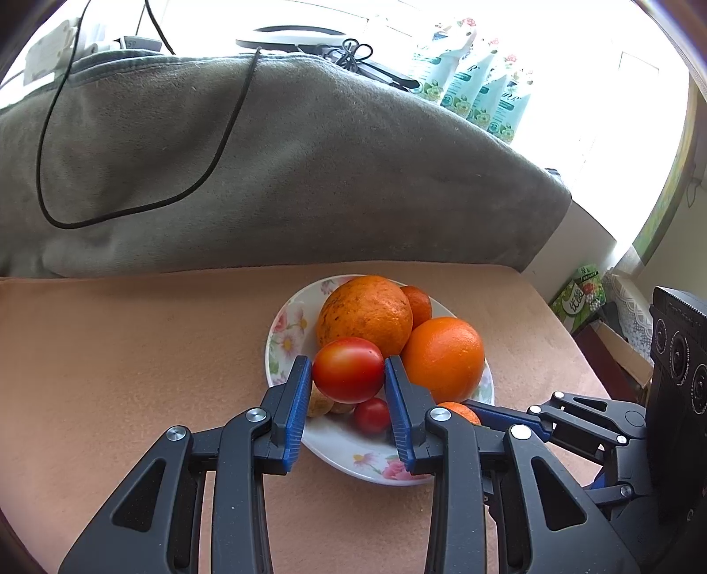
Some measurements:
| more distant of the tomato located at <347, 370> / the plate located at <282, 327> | the plate |
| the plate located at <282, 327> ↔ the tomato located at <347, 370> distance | 8.6 cm |
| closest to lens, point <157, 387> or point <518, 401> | point <157, 387> |
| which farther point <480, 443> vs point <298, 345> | point <298, 345> |
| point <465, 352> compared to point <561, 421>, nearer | point <561, 421> |
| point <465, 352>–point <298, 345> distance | 11.5 cm |
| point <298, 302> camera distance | 20.4 cm |
